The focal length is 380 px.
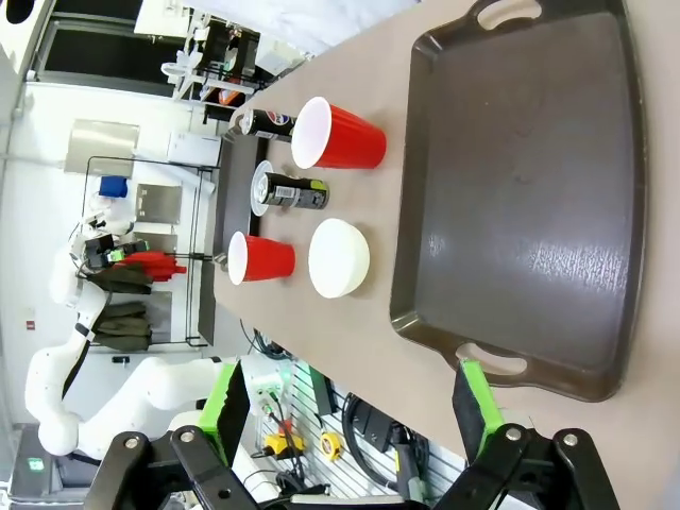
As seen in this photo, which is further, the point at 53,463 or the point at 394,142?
the point at 53,463

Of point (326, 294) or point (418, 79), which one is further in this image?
point (326, 294)

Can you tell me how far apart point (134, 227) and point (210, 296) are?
3.795 ft

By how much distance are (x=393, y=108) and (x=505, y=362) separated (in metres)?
0.367

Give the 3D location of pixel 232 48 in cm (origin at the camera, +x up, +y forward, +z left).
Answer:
(177.4, 272.3, 88.9)

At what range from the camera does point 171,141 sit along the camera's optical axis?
147.40 inches

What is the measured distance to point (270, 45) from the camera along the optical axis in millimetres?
2380

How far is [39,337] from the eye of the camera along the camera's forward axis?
3283 millimetres

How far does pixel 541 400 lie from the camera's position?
326 mm

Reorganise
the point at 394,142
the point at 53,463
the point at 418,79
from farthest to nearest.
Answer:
the point at 53,463, the point at 394,142, the point at 418,79

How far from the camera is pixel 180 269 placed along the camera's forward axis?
3907 millimetres

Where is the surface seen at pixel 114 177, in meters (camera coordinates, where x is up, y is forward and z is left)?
(0.916, 3.502, 2.386)

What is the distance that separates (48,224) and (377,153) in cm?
420.4

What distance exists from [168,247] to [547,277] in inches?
167.11

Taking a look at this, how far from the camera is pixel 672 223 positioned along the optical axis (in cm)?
22.8

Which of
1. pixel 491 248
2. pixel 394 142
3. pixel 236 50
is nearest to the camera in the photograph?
pixel 491 248

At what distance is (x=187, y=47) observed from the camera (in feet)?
8.859

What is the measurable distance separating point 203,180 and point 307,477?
12.561 ft

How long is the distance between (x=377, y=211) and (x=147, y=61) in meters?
4.414

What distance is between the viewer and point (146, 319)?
3862 mm

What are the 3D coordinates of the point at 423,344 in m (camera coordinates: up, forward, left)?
(-0.091, 0.426, -0.094)

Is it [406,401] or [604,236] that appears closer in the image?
[604,236]

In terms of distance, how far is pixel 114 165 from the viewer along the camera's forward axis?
357.1cm
